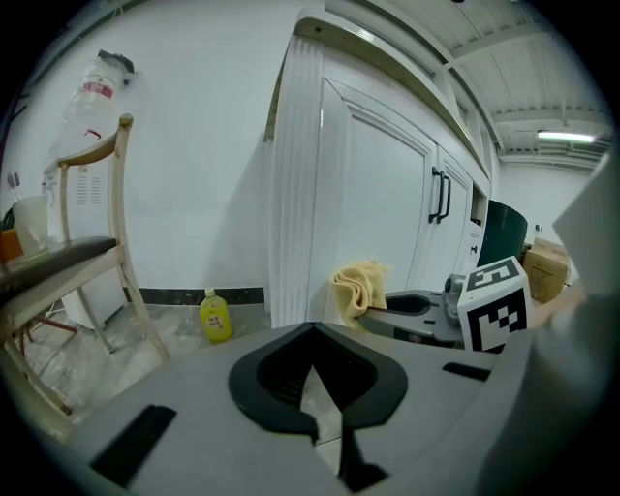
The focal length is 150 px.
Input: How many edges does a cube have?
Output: A cube has 12 edges.
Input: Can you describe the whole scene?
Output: A wide-angle view shows grey gripper parts in front of a white cabinet with black handles, and another gripper holds a yellow cloth near the cabinet. A bottle of yellow liquid stands on the floor by the wall, with a wooden chair with a dark seat to the left. On the right are a black-and-white patterned marker, a dark green rounded object and a cardboard box.
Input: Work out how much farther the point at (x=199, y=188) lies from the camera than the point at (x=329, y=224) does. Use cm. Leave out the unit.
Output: 31.6
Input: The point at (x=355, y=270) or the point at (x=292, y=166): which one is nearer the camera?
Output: point at (x=292, y=166)
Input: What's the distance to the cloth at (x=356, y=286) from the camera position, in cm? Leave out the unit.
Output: 16.8
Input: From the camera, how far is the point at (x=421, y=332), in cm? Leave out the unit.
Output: 11.2
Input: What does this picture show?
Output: It shows a fisheye view from a gripper in a white-walled room, facing a white cabinet with a yellow cloth in front of it and a wooden chair off to the left.
